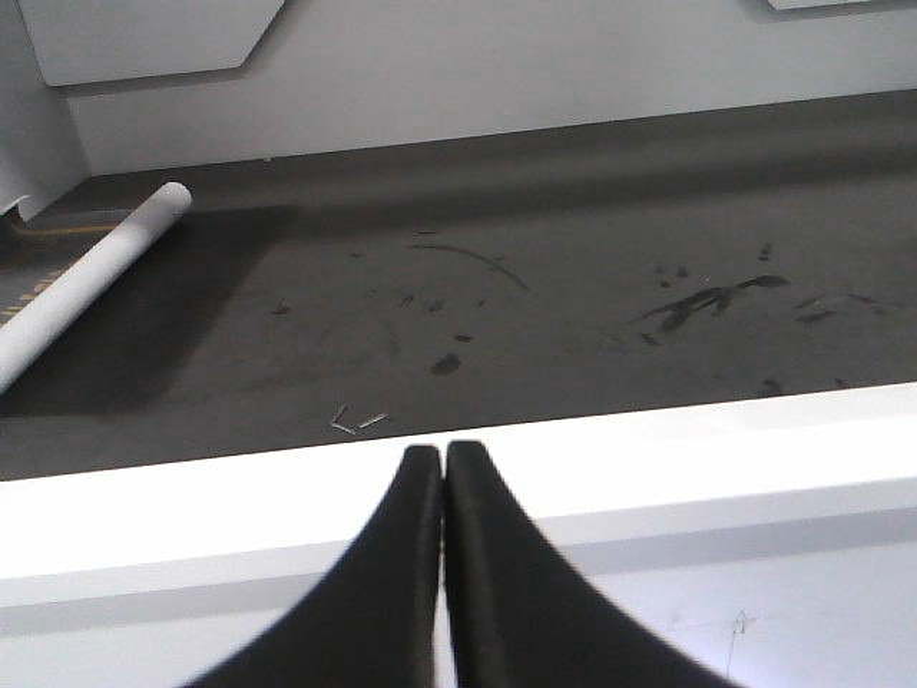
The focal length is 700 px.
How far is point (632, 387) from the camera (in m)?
0.423
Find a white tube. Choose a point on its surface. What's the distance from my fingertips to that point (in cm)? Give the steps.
Where the fingertips would meet: pixel (446, 487), depth ≈ 12.0 cm
White tube: pixel (39, 323), depth ≈ 52.4 cm
Forward = object depth - fingertip depth = 52.4 - 12.0 = 40.4 cm
Right of the fingertips ≈ -30.0 cm
Down from the fingertips ≈ -2.1 cm
Distance = √(forward² + right² + down²) = √(40.4² + (-30.0)² + (-2.1)²) = 50.4 cm
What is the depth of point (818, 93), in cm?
103.1
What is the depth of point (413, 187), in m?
0.840
